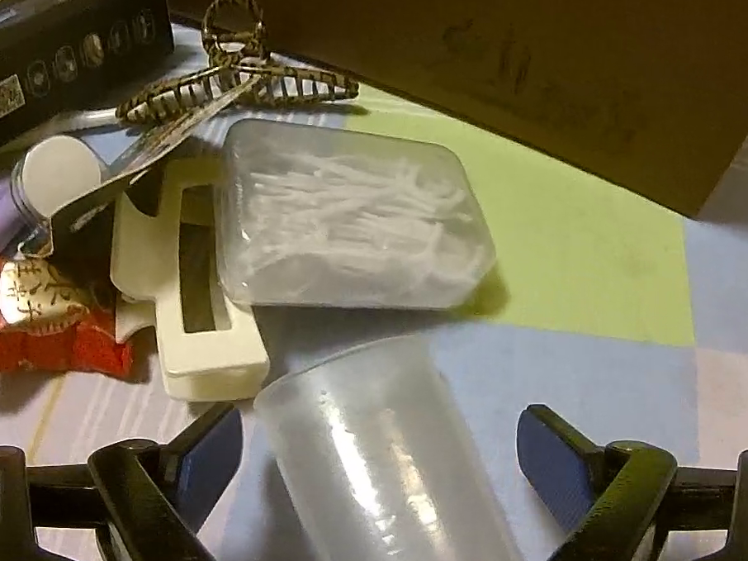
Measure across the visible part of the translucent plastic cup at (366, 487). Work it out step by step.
True size ≈ 5.3 cm
Edges: (299, 516), (472, 442)
Size in pixels = √((472 - 299)² + (516 - 442)²) = 188 px
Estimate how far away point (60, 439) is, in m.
0.185
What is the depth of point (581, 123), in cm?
23.0
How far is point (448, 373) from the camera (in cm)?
20.0
